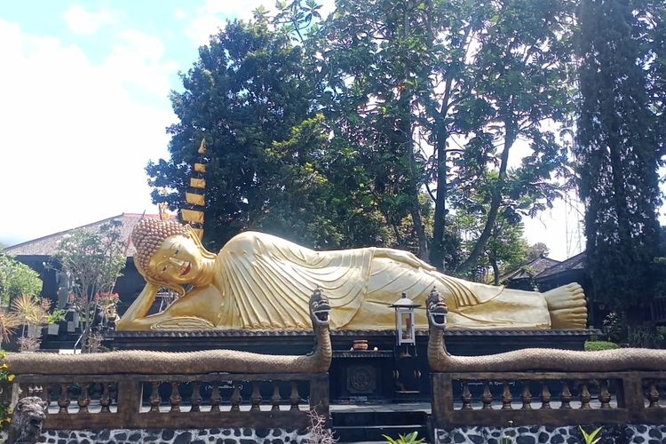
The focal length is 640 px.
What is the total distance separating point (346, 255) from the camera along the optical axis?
12062 mm

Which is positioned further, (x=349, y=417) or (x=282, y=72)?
(x=282, y=72)

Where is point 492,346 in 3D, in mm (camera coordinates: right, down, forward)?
(2713, 2124, 10852)

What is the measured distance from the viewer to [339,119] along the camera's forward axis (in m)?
20.6

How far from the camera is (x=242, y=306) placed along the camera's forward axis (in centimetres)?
1109

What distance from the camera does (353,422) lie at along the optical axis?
27.1 ft

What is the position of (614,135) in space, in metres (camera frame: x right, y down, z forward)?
(8.01, -2.47, 18.17)

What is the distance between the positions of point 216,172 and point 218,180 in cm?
28

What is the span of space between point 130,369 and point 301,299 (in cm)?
391

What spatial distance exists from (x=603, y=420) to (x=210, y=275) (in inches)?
271

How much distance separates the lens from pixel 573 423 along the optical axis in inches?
307

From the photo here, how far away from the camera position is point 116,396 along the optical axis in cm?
839

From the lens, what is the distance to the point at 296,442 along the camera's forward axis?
7.59 meters

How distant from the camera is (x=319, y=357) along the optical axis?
785cm

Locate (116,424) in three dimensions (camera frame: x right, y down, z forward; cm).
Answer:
(-258, 241, 760)

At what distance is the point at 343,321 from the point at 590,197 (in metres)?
10.9

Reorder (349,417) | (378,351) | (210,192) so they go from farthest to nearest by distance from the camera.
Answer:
(210,192) > (378,351) > (349,417)

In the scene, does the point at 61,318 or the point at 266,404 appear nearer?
the point at 266,404

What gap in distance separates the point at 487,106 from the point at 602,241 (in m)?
5.13

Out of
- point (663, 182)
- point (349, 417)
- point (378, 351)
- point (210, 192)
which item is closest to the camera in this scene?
point (349, 417)

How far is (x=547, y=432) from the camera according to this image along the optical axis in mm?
7734

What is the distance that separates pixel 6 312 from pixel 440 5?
715 inches

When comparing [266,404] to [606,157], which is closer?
[266,404]
